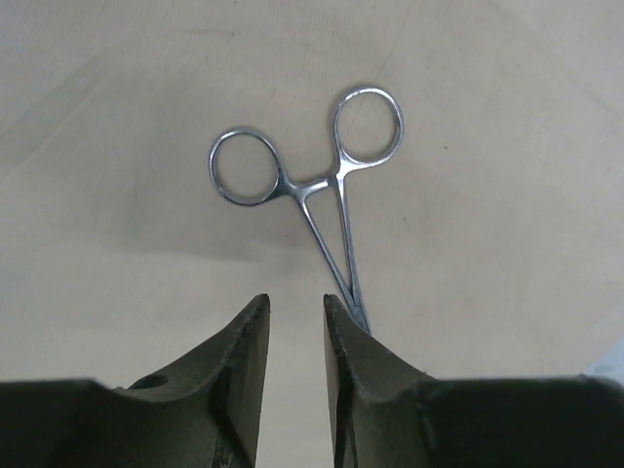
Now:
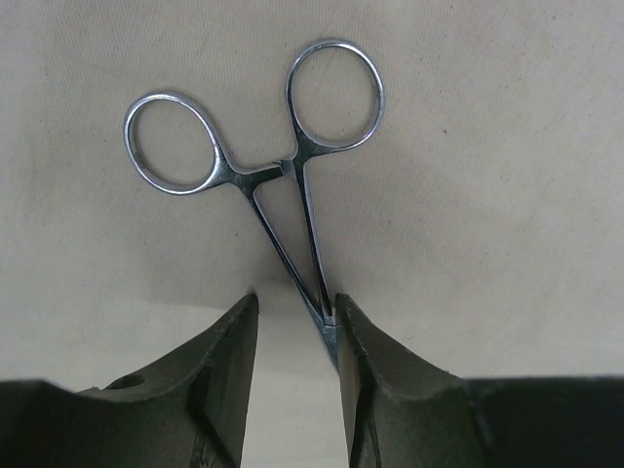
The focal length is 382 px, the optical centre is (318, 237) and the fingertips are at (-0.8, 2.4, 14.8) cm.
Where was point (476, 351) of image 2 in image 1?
[473, 321]
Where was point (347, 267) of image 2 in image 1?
[372, 257]
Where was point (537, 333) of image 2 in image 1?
[521, 303]
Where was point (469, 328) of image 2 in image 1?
[467, 301]
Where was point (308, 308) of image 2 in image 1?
[342, 292]
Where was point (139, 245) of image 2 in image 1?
[209, 248]
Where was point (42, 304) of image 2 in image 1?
[124, 303]
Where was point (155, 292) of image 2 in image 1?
[218, 287]
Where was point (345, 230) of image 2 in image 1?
[371, 227]
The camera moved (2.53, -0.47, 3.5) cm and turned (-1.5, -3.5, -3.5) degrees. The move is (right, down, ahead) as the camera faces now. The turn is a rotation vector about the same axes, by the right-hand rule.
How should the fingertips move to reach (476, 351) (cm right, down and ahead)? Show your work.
Match in image 1: (473, 321)
Lens distortion: small
Corrected for the turn = (473, 321) rotated by (1.5, 3.5, 3.5) degrees = (495, 323)
Parallax in y = 323 - 351 = -28 px
Pixels from centre = 323 - 237 = 86 px
Depth = (focal length * move down - pixels from centre * move ahead) / parallax = (382 * (-0.47) - 86 * 3.5) / (-28) = (-179.54 - 301) / (-28) = -480.54 / (-28) = 17.2 cm
Right of the camera = (x - centre x) * depth / focal length = (476 - 318) * 17.2 / 382 = 7.1 cm
Down from the camera = (y - centre y) * depth / focal length = (351 - 237) * 17.2 / 382 = 5.1 cm
From the fingertips = (right, down, depth) - fingertips = (7.1, 5.1, 17.2) - (-0.8, 2.4, 14.8) = (7.9, 2.7, 2.4) cm
Is that point where the fingertips would close? no
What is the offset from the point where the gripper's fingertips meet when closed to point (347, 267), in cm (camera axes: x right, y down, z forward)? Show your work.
Match in image 1: (372, 257)
Lens distortion: small
Corrected for the turn = (372, 257) rotated by (1.5, 3.5, 3.5) degrees = (395, 251)
Parallax in x = 395 - 347 = 48 px
Pixels from centre = 395 - 318 = 77 px
Depth = (focal length * move right - pixels from centre * move ahead) / parallax = (382 * 2.53 - 77 * 3.5) / 48 = (966.46 - 269.5) / 48 = 696.96 / 48 = 14.5 cm
Right of the camera = (x - centre x) * depth / focal length = (347 - 318) * 14.5 / 382 = 1.1 cm
Down from the camera = (y - centre y) * depth / focal length = (267 - 237) * 14.5 / 382 = 1.1 cm
From the fingertips = (right, down, depth) - fingertips = (1.1, 1.1, 14.5) - (-0.8, 2.4, 14.8) = (1.9, -1.3, -0.3) cm
Is that point where the fingertips would close? maybe
